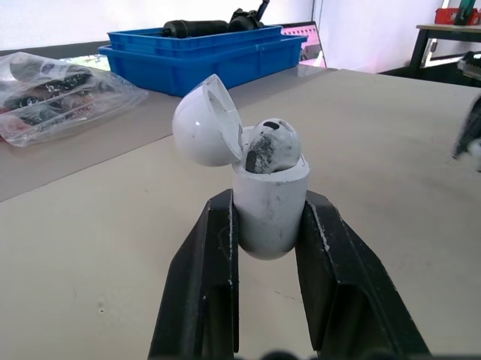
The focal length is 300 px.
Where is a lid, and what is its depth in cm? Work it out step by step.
Location: (206, 124)
Endpoints: (189, 93), (225, 164)
Size in the image = √((225 - 189)² + (164 - 93)²) = 80 px
Physical size ≈ 1.9 cm
Depth = focal length × physical size / size in the image = 300 × 1.9 / 80 = 7.1 cm
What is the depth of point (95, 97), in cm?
36.0
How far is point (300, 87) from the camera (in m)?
0.501
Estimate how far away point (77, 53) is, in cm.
68.0
